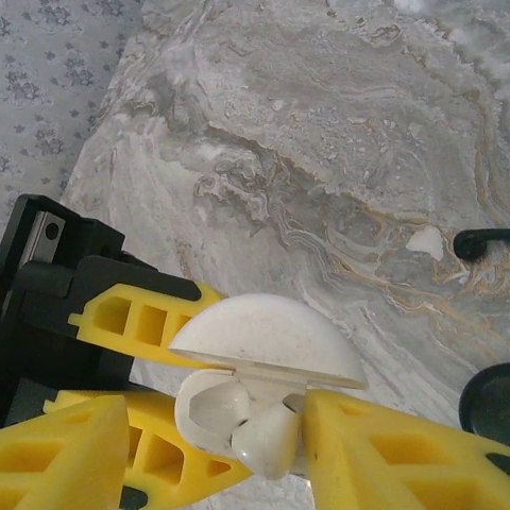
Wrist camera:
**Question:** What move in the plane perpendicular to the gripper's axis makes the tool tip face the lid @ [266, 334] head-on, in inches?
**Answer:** 0.4 inches right, 0.7 inches up

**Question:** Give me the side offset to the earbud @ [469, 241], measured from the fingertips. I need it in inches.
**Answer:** 5.2 inches right

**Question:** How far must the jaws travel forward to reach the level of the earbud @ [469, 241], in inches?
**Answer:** roughly 4.9 inches

